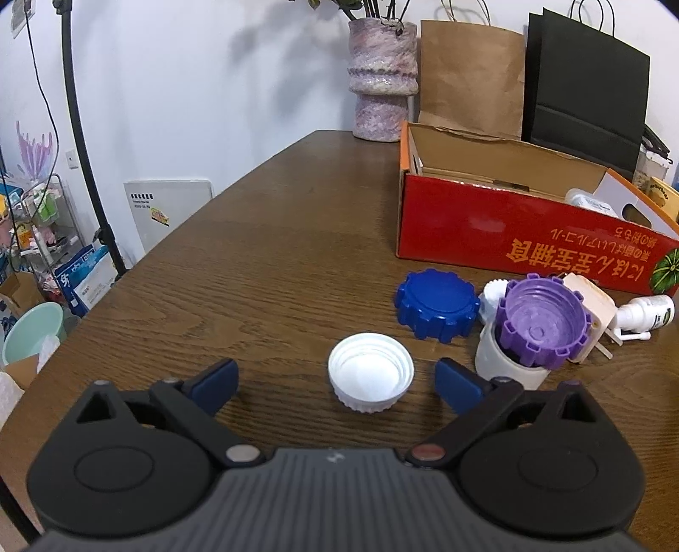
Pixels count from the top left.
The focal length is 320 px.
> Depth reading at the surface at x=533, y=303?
14.4 cm.
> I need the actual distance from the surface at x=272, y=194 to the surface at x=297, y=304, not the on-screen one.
19.5 cm.
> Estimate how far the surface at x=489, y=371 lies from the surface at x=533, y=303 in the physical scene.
4.3 cm.
